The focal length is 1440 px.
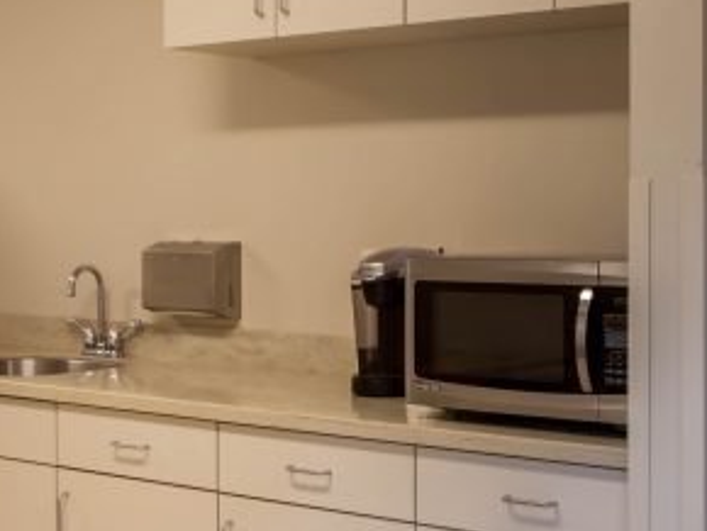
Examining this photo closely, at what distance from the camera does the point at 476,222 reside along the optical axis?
347 cm

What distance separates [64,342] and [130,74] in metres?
0.84

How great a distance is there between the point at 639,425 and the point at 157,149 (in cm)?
218

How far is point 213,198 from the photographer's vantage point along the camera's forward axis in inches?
160

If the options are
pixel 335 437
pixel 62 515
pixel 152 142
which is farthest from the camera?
pixel 152 142

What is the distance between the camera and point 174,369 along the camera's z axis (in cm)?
406

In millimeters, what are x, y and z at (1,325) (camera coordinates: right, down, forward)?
(-1112, 189, 4621)

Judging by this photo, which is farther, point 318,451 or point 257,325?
point 257,325

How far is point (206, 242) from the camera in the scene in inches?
159

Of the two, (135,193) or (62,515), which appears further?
(135,193)

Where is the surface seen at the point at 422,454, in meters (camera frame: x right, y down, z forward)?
(0.13, 0.37, 2.78)

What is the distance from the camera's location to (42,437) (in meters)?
3.52

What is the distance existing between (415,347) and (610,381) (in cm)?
48

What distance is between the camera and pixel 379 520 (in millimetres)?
2838

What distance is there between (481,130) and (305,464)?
98cm

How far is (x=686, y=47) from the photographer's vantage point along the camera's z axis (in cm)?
233

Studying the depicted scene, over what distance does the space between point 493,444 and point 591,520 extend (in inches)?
9.4

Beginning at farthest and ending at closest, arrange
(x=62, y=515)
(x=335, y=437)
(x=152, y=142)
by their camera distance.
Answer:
1. (x=152, y=142)
2. (x=62, y=515)
3. (x=335, y=437)

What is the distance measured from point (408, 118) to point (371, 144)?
0.44 feet

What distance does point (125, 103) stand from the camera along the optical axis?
4.29m

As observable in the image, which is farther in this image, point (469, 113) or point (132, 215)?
point (132, 215)

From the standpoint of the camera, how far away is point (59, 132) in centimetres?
447

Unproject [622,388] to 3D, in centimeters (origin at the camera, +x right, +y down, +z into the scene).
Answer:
(48, 22, 255)
